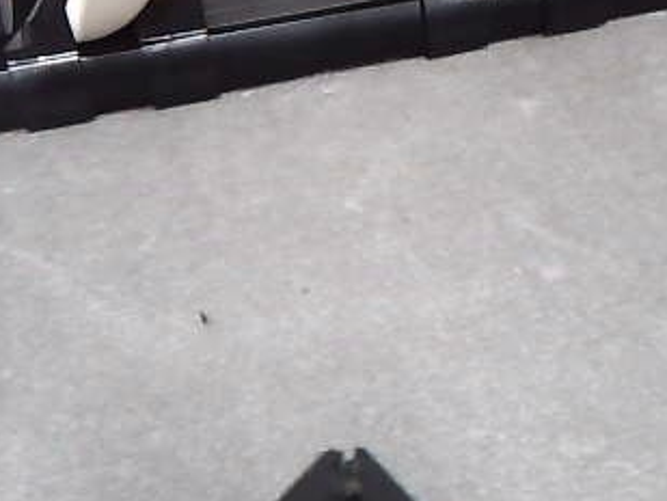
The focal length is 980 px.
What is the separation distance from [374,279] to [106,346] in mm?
74

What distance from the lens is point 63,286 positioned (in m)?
0.275

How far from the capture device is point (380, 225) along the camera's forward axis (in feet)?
0.937

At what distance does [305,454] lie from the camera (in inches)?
8.93

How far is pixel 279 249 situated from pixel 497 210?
0.213 ft

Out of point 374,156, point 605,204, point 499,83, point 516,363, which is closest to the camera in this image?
point 516,363

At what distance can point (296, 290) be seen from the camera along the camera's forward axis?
0.268 metres

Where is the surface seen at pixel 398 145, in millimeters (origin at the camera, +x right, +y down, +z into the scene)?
(21, -33, 314)

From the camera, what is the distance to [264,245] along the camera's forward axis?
0.926ft

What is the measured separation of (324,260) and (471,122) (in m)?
0.079

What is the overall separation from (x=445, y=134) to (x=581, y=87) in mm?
53

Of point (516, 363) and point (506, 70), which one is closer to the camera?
point (516, 363)

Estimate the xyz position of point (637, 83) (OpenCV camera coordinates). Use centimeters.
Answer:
(10.2, -5.6, 33.2)

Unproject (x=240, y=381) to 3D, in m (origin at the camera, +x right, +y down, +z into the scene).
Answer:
(-0.023, 0.033, 0.245)

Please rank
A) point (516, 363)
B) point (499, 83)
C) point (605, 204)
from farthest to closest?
point (499, 83) > point (605, 204) > point (516, 363)

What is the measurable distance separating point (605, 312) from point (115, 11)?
171 mm

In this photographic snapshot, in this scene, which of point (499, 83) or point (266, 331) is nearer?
point (266, 331)

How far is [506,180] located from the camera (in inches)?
11.71

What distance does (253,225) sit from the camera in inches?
11.38

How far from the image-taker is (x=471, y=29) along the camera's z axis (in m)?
0.349

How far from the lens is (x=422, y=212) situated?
28.9 cm

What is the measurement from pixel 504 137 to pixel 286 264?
0.286 ft
